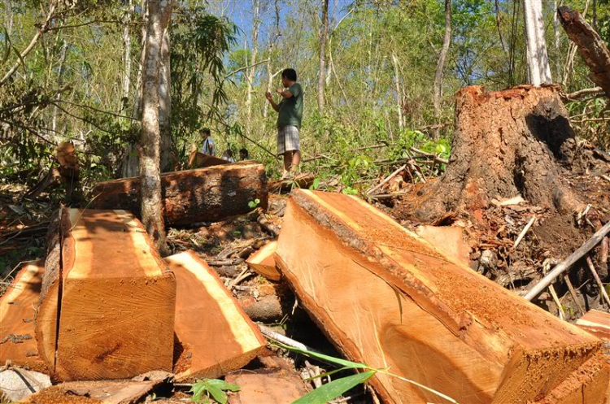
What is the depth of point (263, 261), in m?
3.556
